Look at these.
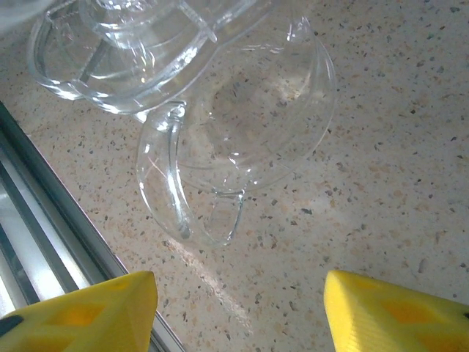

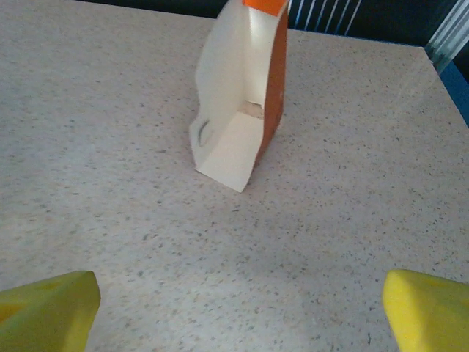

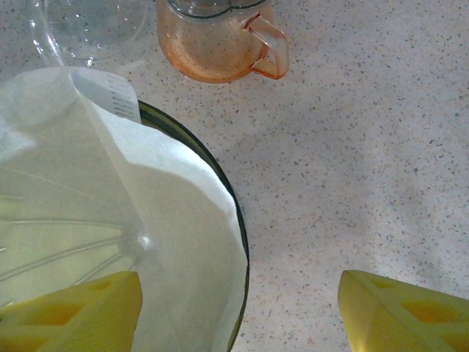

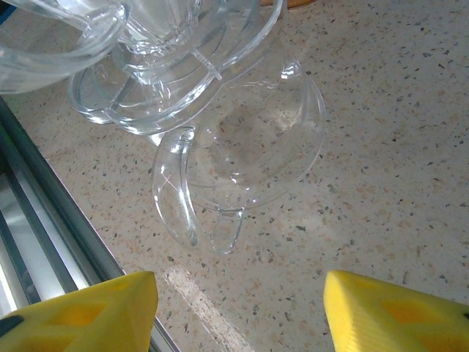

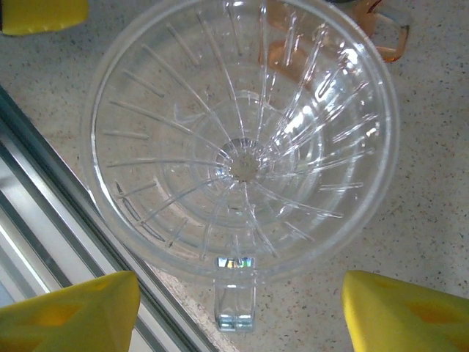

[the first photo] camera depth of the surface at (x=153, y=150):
0.20 meters
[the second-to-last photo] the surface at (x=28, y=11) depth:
0.47 meters
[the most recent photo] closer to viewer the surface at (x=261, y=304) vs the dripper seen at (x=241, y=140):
the dripper seen at (x=241, y=140)
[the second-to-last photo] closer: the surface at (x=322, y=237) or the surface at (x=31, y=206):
the surface at (x=322, y=237)
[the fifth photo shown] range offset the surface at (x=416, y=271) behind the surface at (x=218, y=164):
0.08 meters
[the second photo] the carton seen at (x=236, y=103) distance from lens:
0.34 meters
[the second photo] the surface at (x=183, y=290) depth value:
0.23 meters
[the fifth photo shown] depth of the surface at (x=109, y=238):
0.27 meters
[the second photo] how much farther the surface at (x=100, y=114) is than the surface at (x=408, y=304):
0.24 meters
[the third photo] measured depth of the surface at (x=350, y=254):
0.25 meters
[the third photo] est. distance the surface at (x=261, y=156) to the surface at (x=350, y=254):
0.12 meters
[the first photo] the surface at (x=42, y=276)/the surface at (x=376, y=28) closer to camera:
the surface at (x=376, y=28)
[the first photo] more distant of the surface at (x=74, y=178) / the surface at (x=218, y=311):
the surface at (x=74, y=178)
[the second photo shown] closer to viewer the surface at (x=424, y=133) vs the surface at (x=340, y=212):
the surface at (x=340, y=212)
